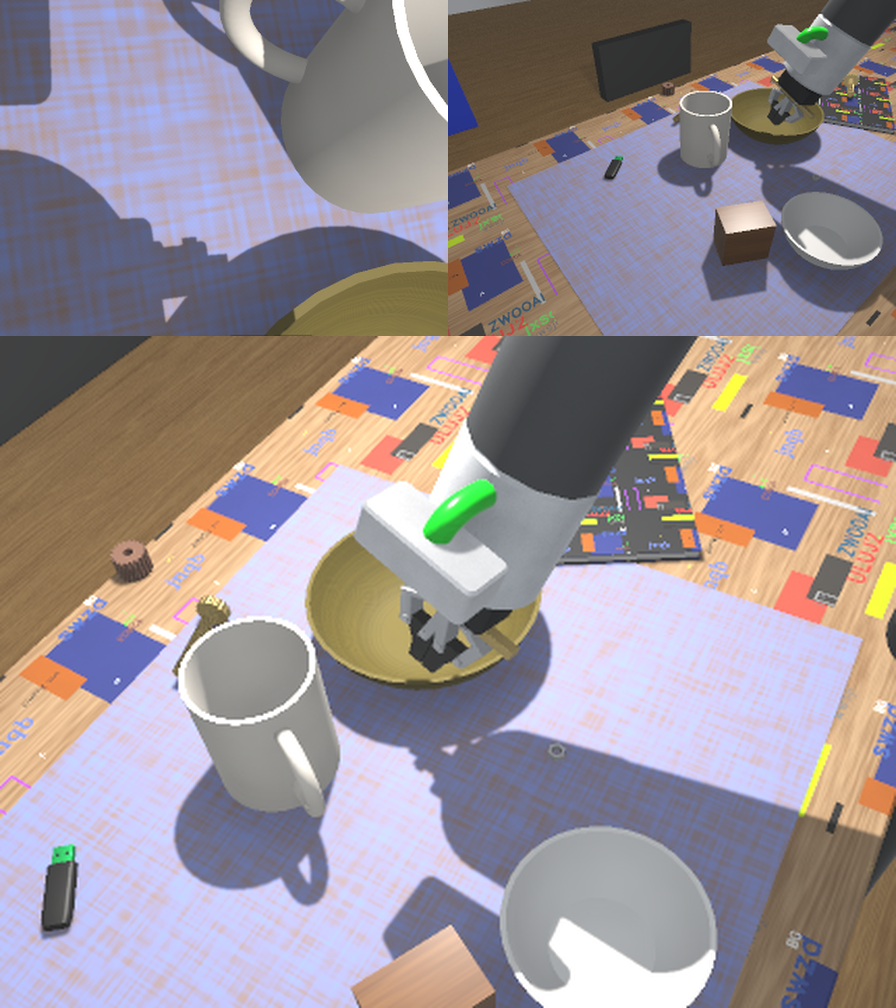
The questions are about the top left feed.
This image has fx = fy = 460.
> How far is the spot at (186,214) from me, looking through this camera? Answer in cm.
17.8 cm
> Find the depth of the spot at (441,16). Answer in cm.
16.6 cm
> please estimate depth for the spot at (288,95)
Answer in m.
0.184 m
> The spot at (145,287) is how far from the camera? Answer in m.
0.171 m
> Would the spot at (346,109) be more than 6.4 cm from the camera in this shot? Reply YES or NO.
YES
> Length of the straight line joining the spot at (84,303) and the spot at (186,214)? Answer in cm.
4.6 cm
